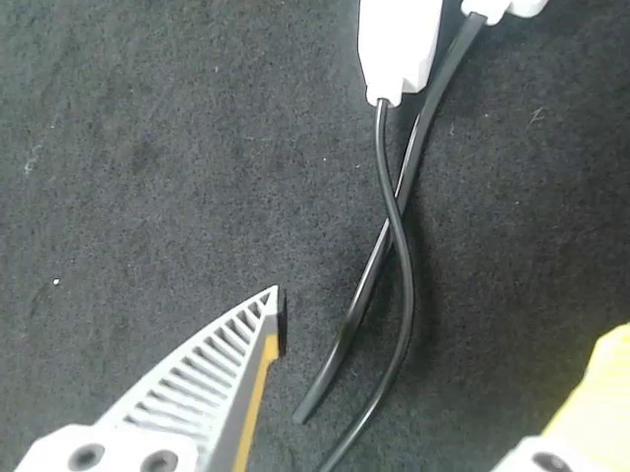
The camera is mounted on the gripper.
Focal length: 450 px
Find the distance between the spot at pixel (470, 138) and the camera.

Approx. 138 mm.

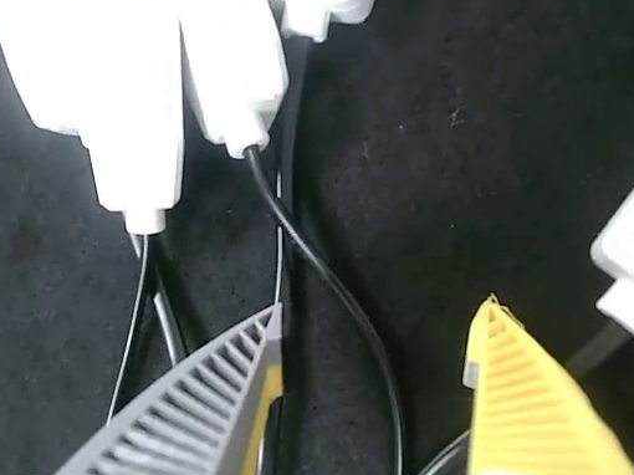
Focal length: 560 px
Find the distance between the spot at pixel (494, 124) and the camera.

Approx. 136 mm.

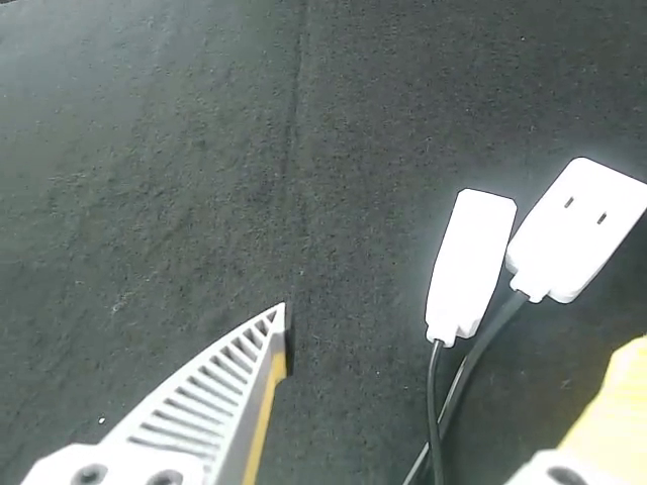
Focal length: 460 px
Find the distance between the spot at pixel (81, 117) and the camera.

Approx. 304 mm.

